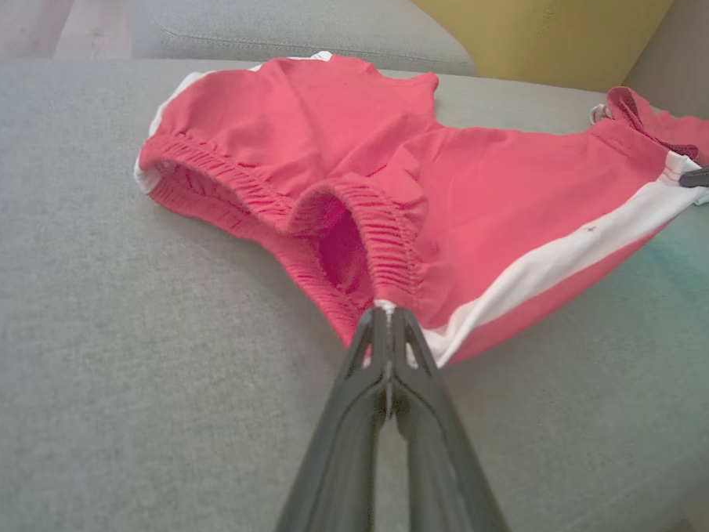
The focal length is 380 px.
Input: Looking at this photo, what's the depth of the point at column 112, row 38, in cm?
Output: The photo places the point at column 112, row 38 at a depth of 129.0 centimetres.
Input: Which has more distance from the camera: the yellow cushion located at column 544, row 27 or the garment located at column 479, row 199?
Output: Between the garment located at column 479, row 199 and the yellow cushion located at column 544, row 27, the one lying at greater depth is the yellow cushion.
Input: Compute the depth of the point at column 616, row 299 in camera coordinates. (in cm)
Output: The camera sees the point at column 616, row 299 at a depth of 24.2 centimetres.
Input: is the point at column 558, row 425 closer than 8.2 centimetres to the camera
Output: no
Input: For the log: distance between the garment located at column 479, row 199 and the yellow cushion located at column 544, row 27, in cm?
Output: As the crow flies, the garment located at column 479, row 199 to the yellow cushion located at column 544, row 27 is 58.4 centimetres.
